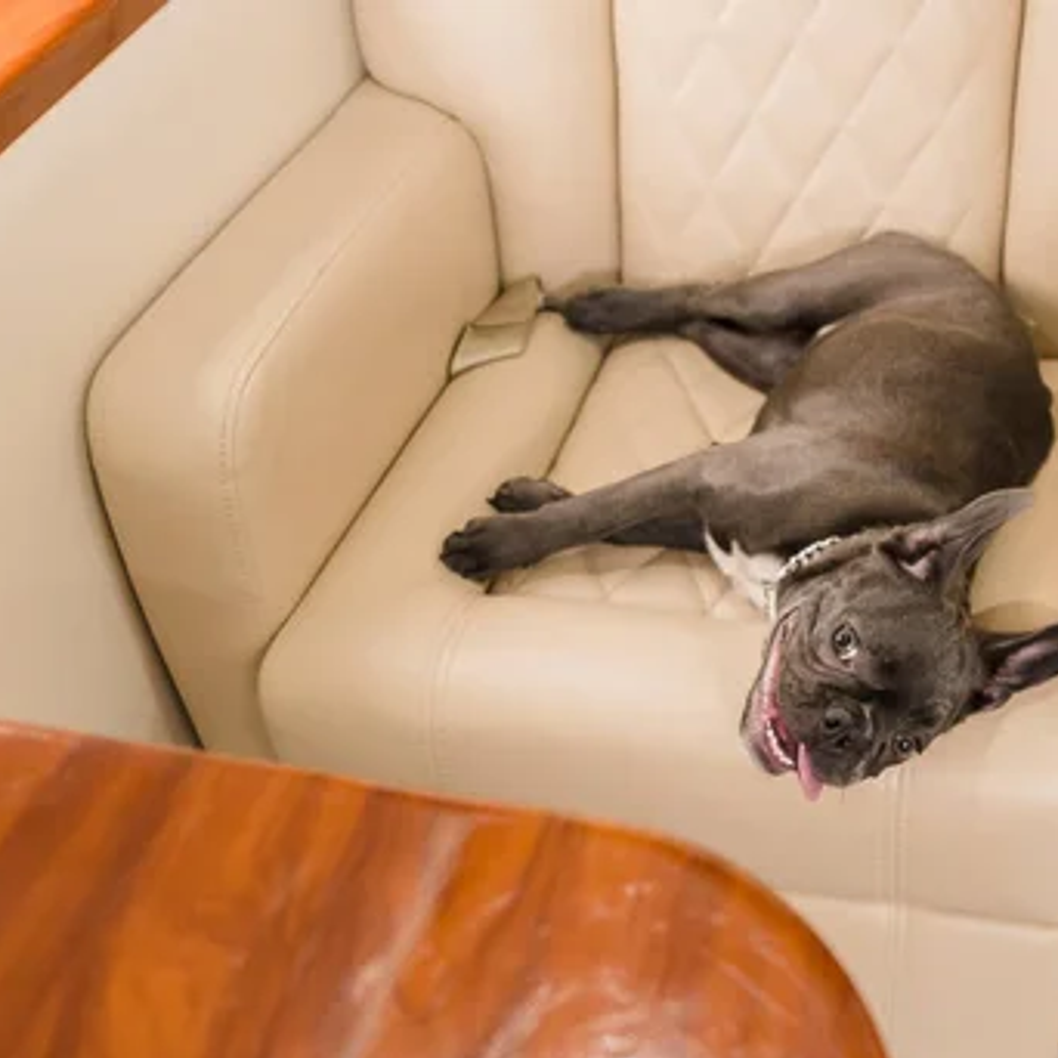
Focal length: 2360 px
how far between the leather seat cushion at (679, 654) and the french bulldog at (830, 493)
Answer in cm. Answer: 17.5 centimeters
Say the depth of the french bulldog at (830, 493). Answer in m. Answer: 1.576 meters
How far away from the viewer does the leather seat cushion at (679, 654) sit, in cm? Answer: 148.6 centimeters
